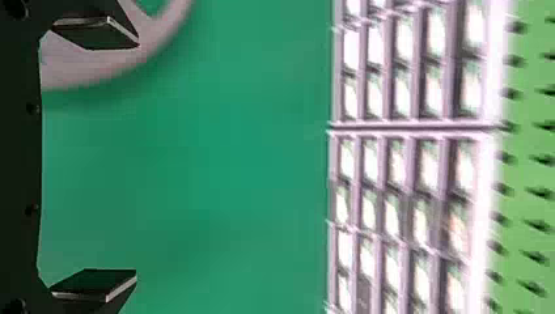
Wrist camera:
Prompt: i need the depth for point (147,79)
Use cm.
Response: about 30.9cm

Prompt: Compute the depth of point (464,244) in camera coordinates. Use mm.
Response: about 355mm

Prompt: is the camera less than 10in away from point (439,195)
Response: no

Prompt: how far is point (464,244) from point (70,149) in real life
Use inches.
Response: about 18.1in

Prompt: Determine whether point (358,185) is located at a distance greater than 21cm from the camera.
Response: yes

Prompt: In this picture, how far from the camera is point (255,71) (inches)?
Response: about 15.6in

